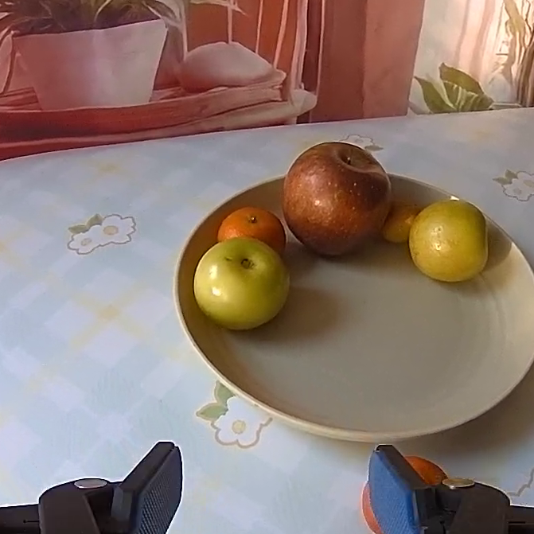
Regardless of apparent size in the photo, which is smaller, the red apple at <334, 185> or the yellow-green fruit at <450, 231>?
yellow-green fruit
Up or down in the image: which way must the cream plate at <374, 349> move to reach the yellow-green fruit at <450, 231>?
up
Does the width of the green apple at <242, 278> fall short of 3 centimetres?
no
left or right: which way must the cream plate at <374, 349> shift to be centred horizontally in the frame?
left
